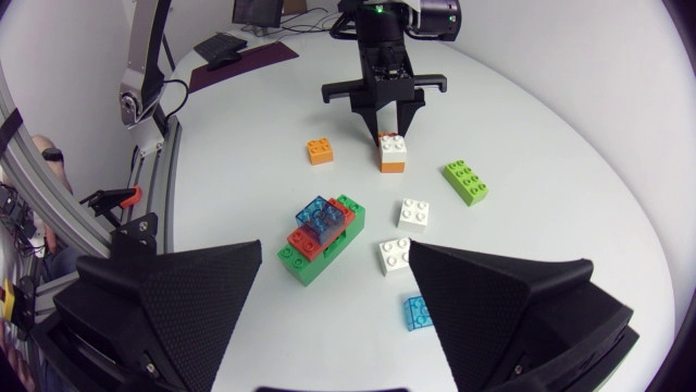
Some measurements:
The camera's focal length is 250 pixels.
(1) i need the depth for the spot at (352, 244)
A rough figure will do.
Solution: 11 inches or so.
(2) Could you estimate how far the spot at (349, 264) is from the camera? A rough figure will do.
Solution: Depth: 10 inches.
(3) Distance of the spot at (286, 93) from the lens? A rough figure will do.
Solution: It's about 20 inches away.
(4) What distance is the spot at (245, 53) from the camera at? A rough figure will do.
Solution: About 30 inches from the camera.
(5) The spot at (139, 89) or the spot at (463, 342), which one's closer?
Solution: Going with the spot at (463, 342).
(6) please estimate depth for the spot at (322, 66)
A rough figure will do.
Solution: It's 24 inches away.
